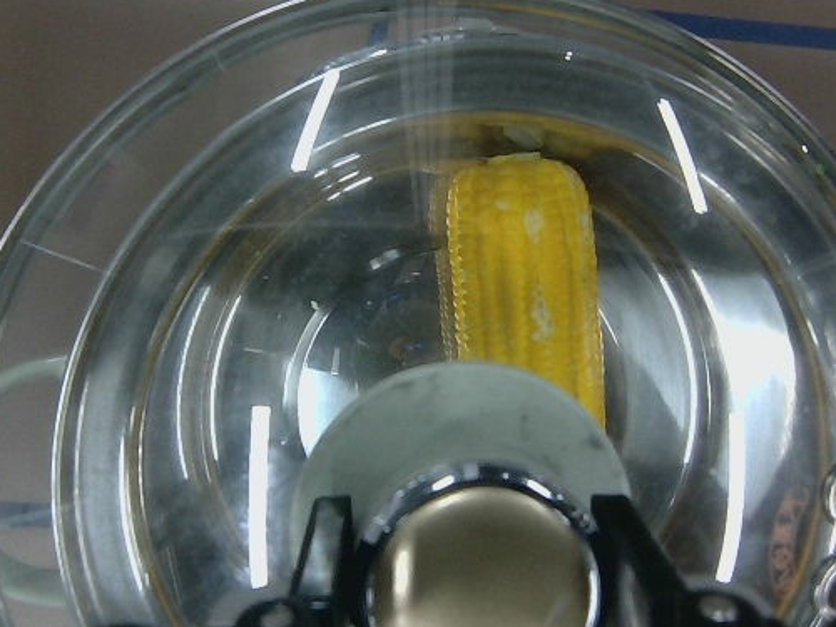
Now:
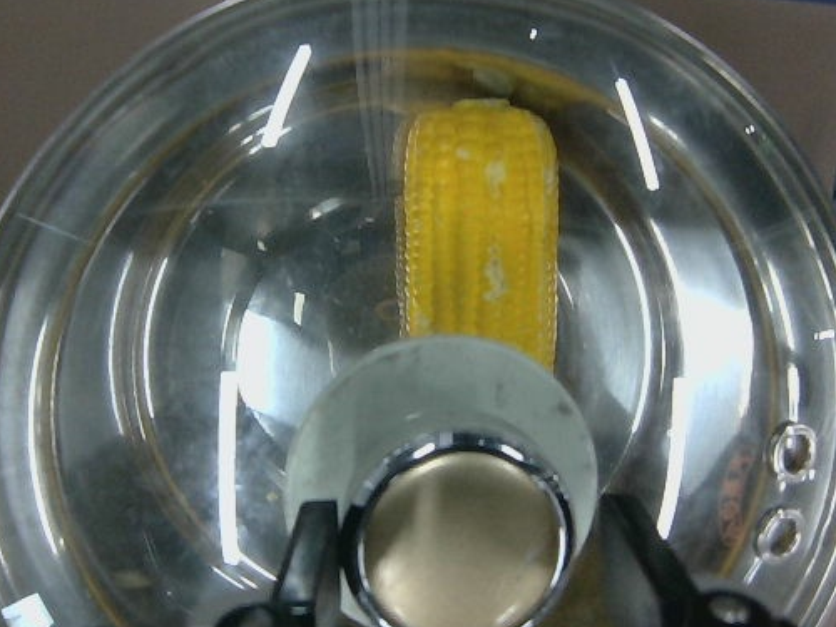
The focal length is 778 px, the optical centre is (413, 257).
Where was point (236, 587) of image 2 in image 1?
hidden
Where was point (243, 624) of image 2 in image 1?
on the gripper
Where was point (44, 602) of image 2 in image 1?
out of view
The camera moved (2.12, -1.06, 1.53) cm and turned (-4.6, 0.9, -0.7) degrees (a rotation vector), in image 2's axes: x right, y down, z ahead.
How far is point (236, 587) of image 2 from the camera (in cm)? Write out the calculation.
Match in image 1: hidden, so can't triangulate
Depth by eye ≈ 24.7 cm
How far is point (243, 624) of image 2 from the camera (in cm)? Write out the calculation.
Match in image 1: it moves with the camera, so can't triangulate
Depth by eye ≈ 10.8 cm
